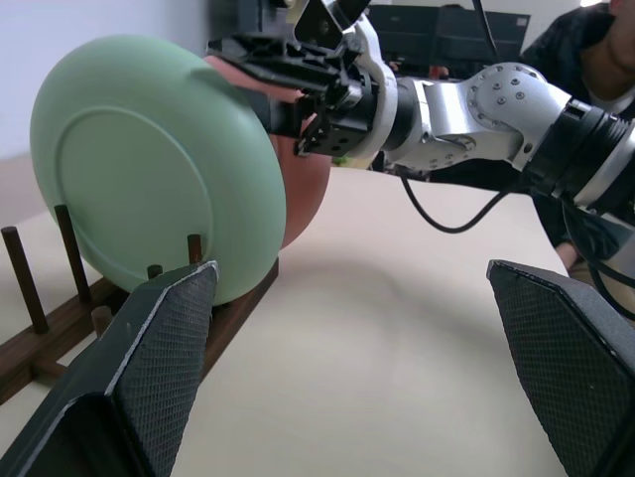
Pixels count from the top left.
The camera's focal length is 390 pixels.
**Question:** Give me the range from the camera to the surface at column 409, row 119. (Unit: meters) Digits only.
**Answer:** 0.268

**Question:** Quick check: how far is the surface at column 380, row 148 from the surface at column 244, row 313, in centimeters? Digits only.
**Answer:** 16.7

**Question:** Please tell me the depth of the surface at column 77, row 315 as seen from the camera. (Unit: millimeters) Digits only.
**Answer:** 285

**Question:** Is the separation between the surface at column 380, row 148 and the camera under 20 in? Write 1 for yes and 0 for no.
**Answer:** 1

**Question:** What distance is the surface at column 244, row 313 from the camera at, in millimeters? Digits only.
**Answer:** 318

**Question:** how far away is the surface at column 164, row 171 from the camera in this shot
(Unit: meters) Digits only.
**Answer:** 0.220

